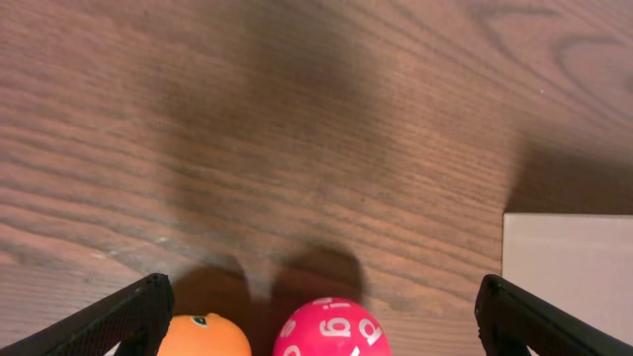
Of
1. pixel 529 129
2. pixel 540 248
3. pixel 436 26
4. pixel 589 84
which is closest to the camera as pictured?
pixel 540 248

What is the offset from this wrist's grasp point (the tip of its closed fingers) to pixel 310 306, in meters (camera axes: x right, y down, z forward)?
(-0.004, 0.036, 0.082)

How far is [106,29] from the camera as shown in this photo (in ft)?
0.613

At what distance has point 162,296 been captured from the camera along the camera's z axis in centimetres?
9.2

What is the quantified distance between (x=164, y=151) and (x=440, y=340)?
23.3 centimetres

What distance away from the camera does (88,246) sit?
176mm

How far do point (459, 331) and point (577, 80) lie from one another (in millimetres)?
260

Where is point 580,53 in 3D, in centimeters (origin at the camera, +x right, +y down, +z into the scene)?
(25.3, -12.1, 30.8)

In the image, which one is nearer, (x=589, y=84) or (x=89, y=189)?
(x=89, y=189)

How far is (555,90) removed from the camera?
0.964 feet

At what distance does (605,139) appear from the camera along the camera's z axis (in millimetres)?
310

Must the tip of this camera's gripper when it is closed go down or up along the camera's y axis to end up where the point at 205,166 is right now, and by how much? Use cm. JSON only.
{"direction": "up", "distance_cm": 4.1}

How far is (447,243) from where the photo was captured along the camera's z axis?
246 millimetres

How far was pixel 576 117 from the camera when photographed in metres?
0.299

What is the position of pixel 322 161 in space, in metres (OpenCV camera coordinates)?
(0.003, -0.012, 0.221)

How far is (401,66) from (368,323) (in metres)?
0.183

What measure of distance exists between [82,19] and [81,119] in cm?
5.9

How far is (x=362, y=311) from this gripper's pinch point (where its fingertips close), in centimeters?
9.1

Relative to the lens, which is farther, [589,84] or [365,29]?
[589,84]

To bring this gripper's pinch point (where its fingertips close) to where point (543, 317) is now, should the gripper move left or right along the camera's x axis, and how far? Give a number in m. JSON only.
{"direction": "right", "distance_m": 0.050}

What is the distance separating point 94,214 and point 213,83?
0.335 feet

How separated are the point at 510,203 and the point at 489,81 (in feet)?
0.342

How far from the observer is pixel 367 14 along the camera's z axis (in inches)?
9.45

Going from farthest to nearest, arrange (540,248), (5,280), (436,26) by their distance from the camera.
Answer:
1. (436,26)
2. (540,248)
3. (5,280)

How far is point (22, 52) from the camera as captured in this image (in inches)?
6.83

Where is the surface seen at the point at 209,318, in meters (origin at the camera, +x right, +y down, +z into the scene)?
(-0.054, 0.069, 0.158)

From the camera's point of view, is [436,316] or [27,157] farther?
[436,316]
